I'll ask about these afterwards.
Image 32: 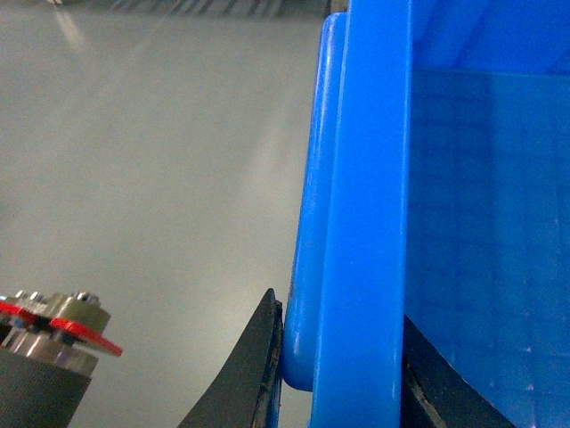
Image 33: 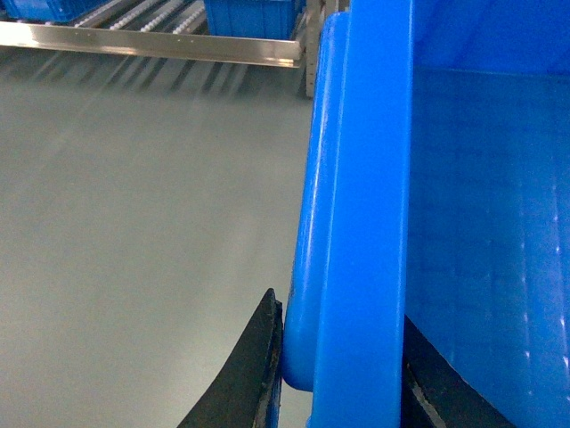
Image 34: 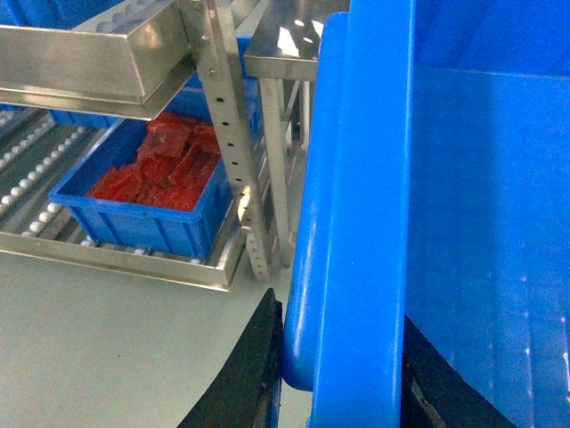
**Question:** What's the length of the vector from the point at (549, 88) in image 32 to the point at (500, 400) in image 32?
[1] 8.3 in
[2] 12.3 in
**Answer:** 1

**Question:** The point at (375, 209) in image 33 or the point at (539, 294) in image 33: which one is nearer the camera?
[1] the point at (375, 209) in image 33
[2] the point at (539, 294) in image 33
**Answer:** 1

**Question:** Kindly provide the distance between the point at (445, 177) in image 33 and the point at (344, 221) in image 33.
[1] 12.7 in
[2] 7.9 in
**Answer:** 2

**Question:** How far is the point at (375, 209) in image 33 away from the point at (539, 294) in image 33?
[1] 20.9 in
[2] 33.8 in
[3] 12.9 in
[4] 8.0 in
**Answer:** 4

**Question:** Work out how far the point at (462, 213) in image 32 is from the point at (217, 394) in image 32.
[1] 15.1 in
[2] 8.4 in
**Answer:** 2

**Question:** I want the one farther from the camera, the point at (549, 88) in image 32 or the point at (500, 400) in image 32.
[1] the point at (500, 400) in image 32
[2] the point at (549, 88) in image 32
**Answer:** 2

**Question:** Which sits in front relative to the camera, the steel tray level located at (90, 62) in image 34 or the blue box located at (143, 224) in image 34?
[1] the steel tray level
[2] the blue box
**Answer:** 1

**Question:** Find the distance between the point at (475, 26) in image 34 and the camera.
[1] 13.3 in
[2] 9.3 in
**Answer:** 2

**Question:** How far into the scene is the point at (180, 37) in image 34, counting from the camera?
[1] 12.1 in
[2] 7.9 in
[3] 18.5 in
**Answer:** 3

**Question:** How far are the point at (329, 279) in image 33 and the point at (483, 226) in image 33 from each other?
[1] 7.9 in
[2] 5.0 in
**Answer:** 1

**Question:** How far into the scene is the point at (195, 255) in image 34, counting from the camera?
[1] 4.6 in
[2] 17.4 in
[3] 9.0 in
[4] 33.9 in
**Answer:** 4

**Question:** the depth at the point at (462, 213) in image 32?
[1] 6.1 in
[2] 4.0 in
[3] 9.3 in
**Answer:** 3

